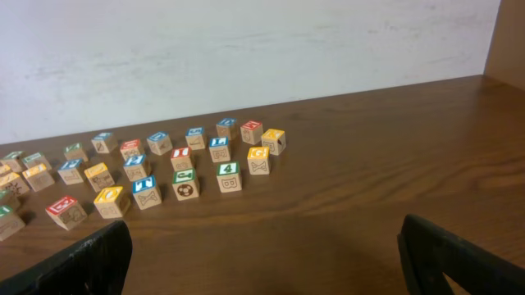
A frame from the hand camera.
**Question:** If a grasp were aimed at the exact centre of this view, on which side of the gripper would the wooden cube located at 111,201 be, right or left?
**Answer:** left

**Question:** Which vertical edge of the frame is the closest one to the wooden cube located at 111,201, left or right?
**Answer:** left

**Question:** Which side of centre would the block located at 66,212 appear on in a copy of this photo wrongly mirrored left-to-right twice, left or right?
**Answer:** left

